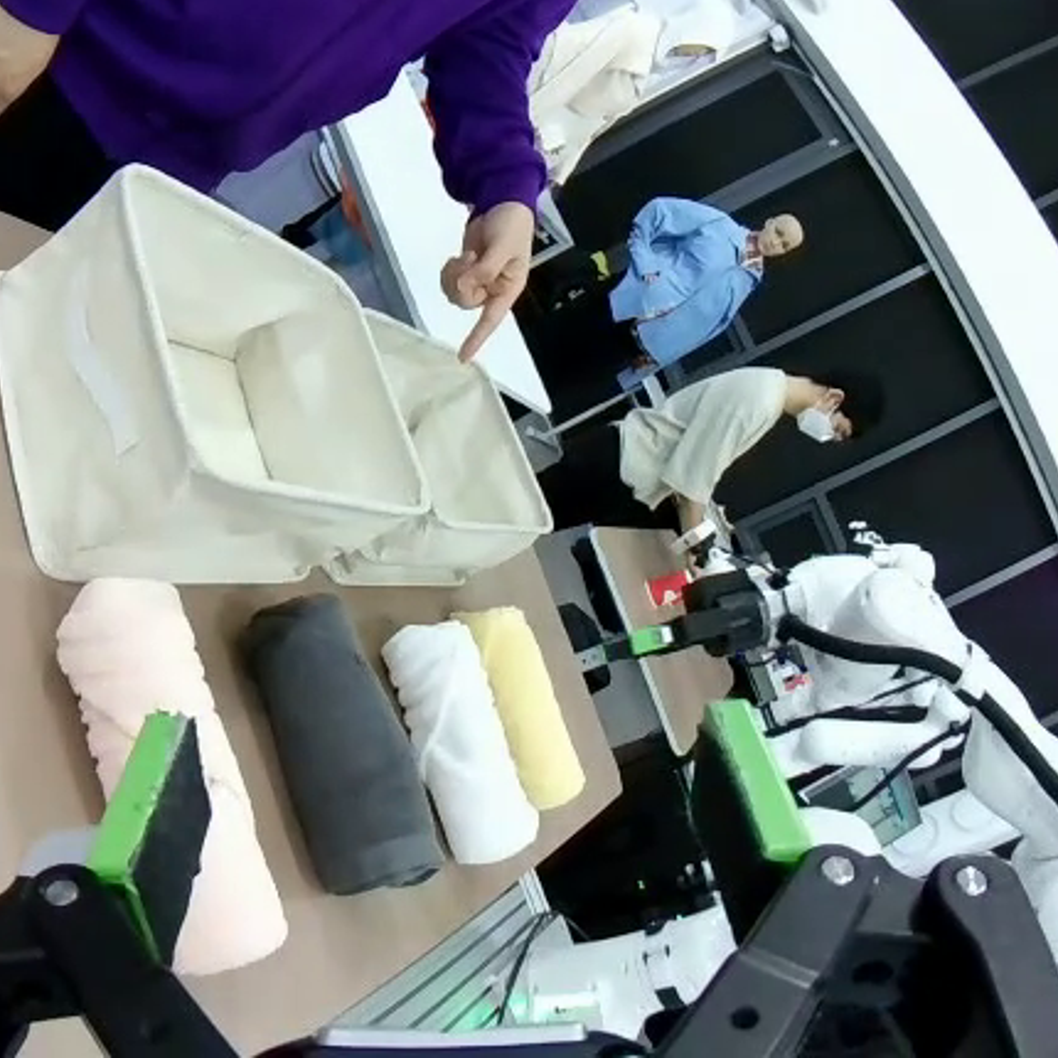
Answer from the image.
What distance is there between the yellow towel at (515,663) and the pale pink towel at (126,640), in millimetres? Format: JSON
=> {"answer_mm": 533}
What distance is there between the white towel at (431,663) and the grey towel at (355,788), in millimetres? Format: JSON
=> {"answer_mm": 191}
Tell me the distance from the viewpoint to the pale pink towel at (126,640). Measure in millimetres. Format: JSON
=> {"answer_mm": 439}
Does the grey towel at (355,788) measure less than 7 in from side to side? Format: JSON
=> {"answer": true}
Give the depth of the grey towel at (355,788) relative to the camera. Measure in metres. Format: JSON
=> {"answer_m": 0.555}
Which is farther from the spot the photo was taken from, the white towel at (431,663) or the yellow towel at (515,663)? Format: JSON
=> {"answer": "yellow towel"}
